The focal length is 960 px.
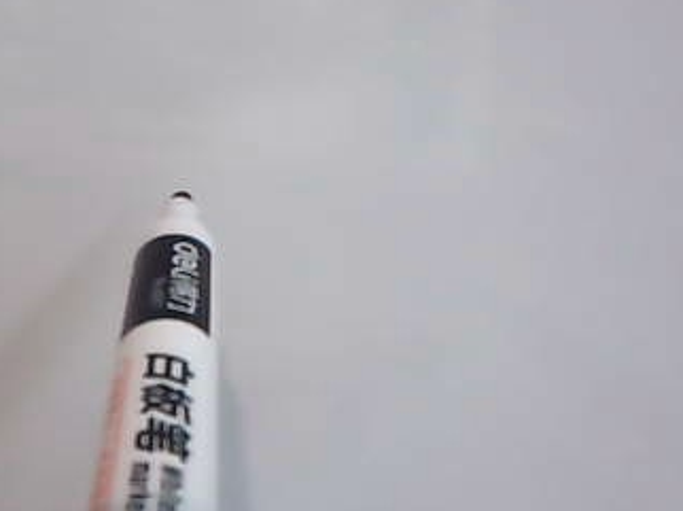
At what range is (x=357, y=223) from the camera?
0.974ft

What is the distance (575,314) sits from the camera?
11.63 inches

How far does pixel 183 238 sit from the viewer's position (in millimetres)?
158

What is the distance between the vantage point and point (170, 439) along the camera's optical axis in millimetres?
115

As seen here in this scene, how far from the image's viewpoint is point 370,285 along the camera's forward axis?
29.7 cm

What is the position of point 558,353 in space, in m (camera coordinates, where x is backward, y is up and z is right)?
(-0.296, -0.029, 0.064)

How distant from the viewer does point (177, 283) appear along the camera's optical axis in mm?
146

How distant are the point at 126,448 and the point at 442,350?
0.19m

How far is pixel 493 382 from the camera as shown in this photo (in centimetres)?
30.0

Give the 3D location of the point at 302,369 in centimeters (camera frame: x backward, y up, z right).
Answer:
(-30.3, -3.6, -1.2)

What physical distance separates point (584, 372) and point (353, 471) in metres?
0.08

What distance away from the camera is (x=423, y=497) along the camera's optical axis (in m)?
0.32

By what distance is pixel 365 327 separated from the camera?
11.77 inches

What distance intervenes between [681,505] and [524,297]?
0.265ft

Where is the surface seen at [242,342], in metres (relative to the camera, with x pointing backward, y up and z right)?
(-0.303, -0.028, -0.031)
